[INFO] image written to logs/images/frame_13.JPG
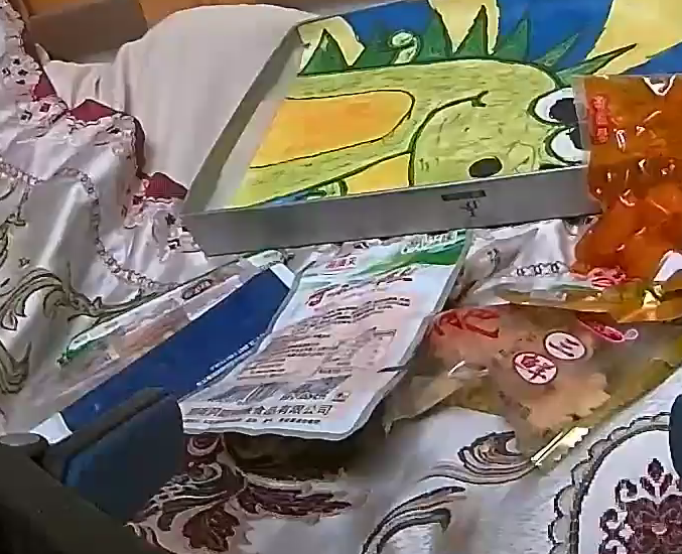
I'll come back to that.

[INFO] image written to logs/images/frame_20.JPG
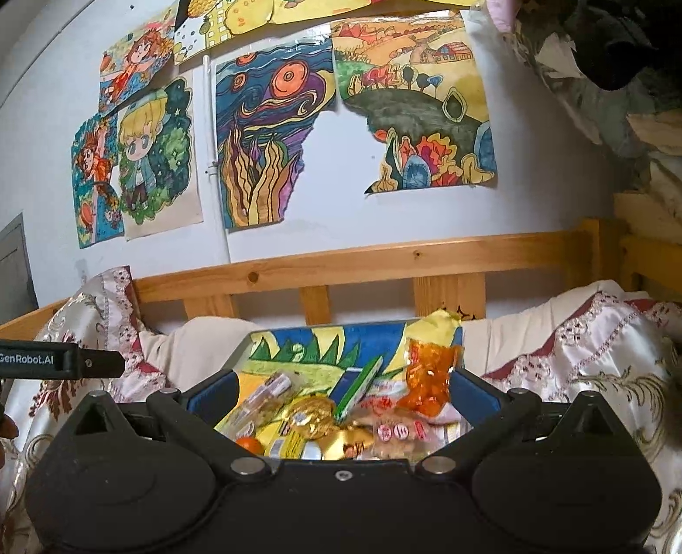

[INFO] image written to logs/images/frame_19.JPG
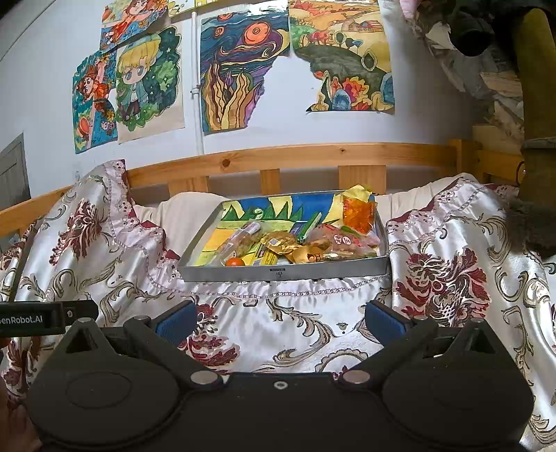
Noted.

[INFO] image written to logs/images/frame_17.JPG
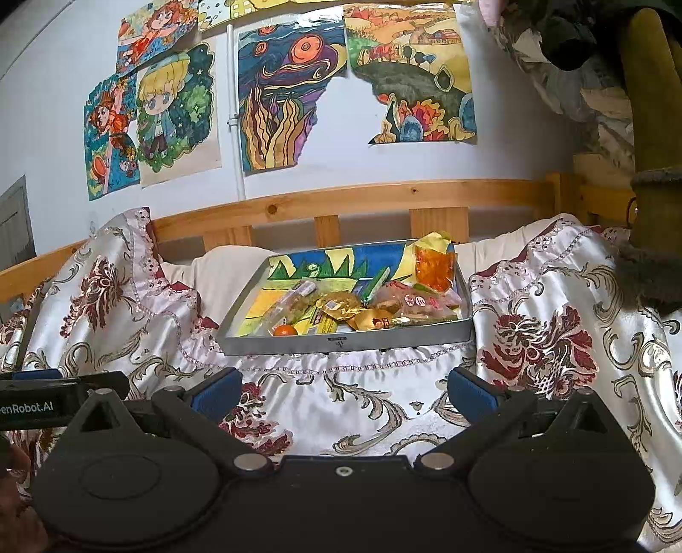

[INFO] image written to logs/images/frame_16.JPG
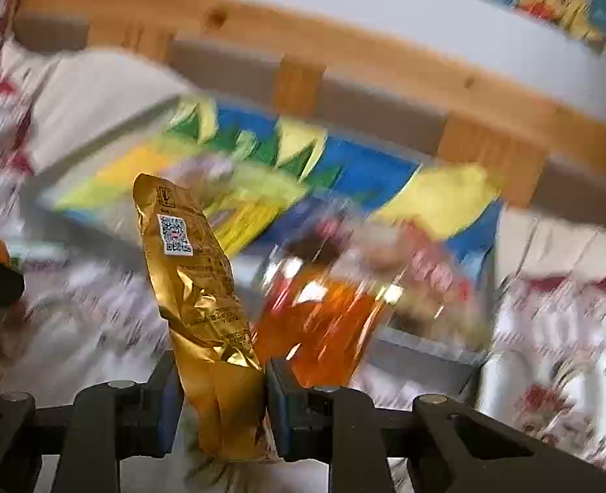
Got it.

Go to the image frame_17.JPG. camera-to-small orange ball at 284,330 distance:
42.0 cm
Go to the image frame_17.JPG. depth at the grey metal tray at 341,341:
39.5 cm
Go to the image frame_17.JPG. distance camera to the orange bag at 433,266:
45.5 cm
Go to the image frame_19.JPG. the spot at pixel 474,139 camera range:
51.6 cm
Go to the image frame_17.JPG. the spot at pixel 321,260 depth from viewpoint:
60.8 cm
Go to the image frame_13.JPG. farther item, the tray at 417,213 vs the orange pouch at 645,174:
The tray
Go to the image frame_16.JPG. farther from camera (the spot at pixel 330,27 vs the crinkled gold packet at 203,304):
The spot at pixel 330,27
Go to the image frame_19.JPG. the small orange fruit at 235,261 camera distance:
41.8 cm
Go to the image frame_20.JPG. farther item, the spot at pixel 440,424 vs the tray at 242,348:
The tray at 242,348
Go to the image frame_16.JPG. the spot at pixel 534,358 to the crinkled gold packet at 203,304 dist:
23.5 cm
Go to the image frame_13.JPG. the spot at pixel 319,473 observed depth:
29.2 cm
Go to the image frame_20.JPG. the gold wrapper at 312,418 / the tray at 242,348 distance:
24.0 cm
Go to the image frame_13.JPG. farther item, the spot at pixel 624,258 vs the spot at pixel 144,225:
The spot at pixel 144,225
